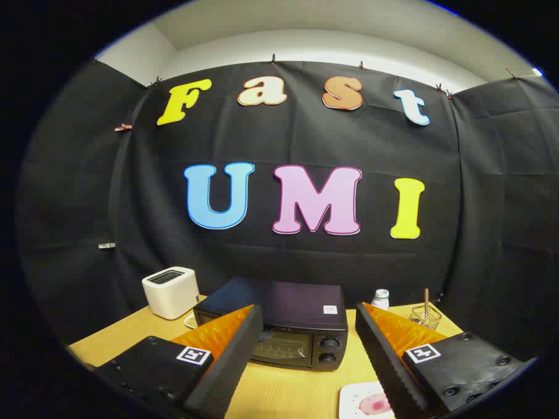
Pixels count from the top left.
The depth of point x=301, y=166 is 0.841m.
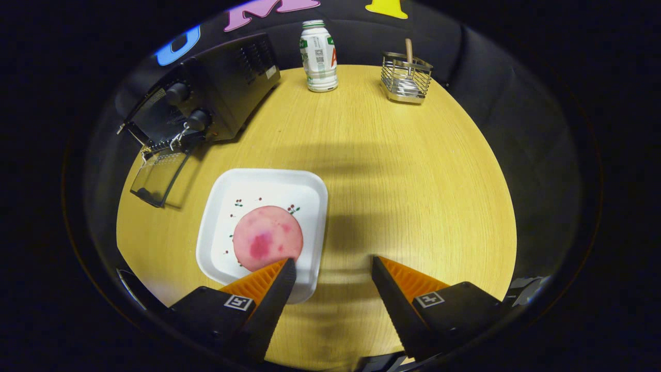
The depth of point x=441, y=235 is 0.160m.
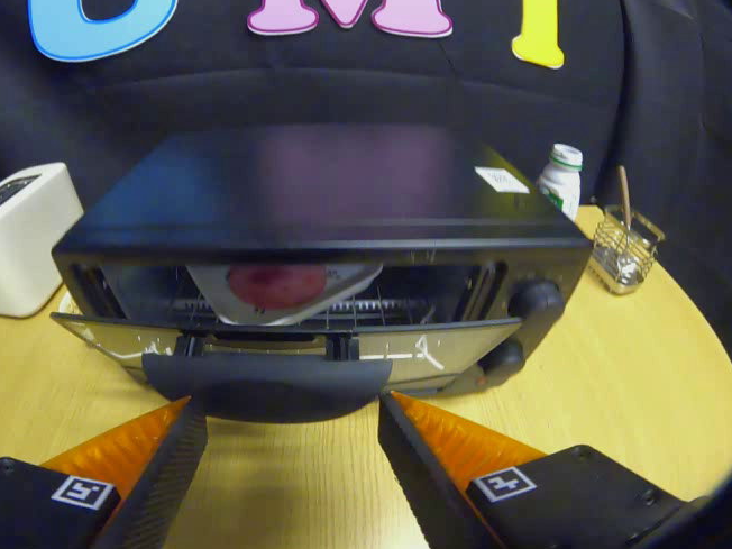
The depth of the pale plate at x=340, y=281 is 0.264m.
